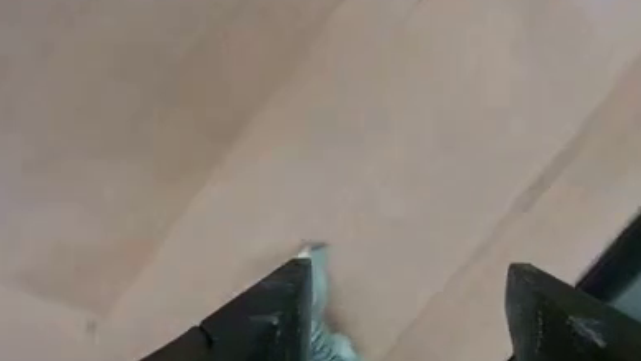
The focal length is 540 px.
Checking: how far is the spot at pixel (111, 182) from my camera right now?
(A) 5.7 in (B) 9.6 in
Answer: (A) 5.7 in
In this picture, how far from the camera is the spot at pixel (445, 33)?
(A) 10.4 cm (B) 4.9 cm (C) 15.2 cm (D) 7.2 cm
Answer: (C) 15.2 cm
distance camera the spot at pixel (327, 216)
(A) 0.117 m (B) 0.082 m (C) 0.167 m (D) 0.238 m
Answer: (C) 0.167 m
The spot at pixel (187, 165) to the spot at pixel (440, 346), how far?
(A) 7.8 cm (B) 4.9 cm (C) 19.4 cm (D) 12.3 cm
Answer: (D) 12.3 cm
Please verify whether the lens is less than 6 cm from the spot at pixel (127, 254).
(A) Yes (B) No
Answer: (B) No
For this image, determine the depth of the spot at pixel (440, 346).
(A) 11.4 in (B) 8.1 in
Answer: (B) 8.1 in
